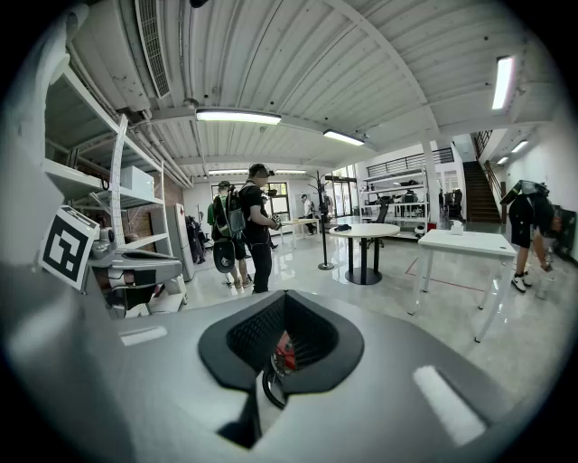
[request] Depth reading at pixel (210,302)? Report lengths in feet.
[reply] 5.2 feet
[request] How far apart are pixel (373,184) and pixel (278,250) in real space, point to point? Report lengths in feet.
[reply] 11.7 feet
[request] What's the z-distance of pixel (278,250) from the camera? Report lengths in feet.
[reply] 12.5 feet
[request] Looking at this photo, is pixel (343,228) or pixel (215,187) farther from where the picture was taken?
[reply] pixel (215,187)
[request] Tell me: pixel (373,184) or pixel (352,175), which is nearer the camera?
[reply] pixel (373,184)
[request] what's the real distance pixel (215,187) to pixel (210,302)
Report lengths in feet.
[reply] 14.5 feet
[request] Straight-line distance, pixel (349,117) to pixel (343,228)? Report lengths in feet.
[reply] 7.4 feet
